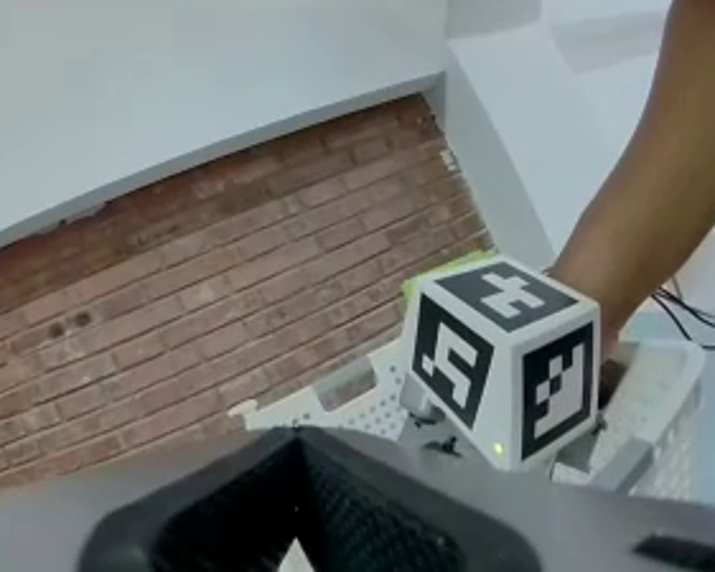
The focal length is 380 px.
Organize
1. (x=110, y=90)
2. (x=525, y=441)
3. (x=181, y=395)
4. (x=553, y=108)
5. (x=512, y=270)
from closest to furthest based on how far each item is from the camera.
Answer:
(x=525, y=441)
(x=512, y=270)
(x=110, y=90)
(x=181, y=395)
(x=553, y=108)

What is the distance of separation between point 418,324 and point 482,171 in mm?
896

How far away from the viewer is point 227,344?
82.1cm

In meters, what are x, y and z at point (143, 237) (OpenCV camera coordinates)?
(-0.473, -0.102, 0.763)

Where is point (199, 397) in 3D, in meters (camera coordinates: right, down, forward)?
(-0.343, 0.256, 0.795)

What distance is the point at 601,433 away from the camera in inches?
7.73

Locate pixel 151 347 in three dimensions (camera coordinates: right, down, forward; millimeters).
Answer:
(-446, 143, 763)

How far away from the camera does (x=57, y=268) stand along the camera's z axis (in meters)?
0.693

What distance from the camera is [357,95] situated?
2.690 feet

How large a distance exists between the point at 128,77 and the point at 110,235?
35.2cm

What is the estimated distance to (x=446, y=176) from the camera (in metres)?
1.032

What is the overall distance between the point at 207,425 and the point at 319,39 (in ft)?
3.081

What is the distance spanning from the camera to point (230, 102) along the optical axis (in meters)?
0.718

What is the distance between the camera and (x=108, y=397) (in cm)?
72.5

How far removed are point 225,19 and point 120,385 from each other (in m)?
0.873

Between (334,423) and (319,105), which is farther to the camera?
(319,105)

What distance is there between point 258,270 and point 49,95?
60.7cm

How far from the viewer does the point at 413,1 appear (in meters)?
0.835

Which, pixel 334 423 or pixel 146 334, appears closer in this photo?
pixel 334 423

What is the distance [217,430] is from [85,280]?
450mm

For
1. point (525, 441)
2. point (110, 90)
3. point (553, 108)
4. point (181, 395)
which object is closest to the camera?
point (525, 441)

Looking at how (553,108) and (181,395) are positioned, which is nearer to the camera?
(181,395)

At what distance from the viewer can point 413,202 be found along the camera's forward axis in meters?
0.992
